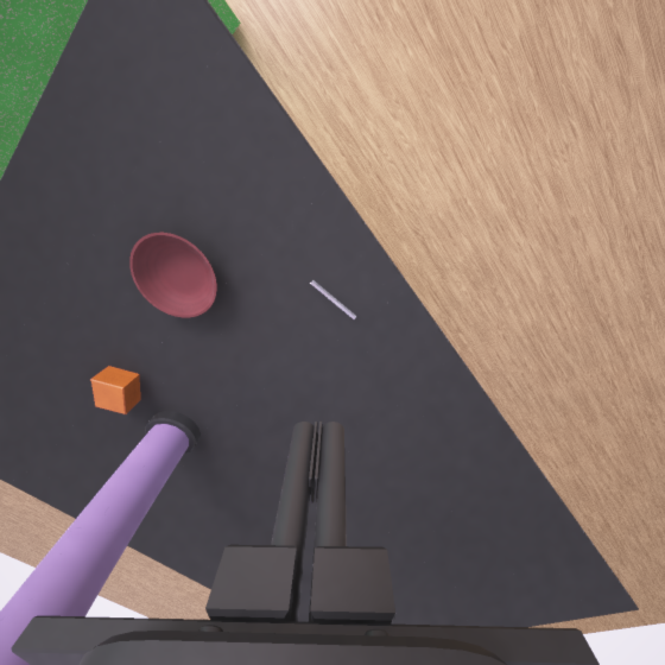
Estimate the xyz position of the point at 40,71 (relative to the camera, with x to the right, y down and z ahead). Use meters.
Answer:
(-0.596, -0.532, 0.561)

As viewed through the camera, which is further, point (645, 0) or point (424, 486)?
point (645, 0)

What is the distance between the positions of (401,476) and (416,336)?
300 millimetres

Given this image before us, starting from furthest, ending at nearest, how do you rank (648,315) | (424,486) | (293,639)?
(648,315) > (424,486) > (293,639)

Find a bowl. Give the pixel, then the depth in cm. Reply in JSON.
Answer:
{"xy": [172, 274], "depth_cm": 35.6}

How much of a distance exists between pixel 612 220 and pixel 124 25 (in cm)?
143.4

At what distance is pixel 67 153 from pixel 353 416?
0.492 meters

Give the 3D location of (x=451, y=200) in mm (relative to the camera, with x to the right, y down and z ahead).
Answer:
(440, -488, 1012)

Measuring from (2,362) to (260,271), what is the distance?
0.485 m

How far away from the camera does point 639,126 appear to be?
87.7cm

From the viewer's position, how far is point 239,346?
0.405 meters

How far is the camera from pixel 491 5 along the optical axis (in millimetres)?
778

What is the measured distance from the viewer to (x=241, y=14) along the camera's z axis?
0.825 metres

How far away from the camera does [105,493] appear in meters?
0.357

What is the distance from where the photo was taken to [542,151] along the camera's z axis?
0.925m

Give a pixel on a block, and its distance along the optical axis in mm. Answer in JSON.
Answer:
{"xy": [116, 390], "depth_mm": 415}

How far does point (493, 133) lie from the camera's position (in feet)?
2.994

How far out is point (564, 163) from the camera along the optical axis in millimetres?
936

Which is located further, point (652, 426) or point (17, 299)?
point (652, 426)
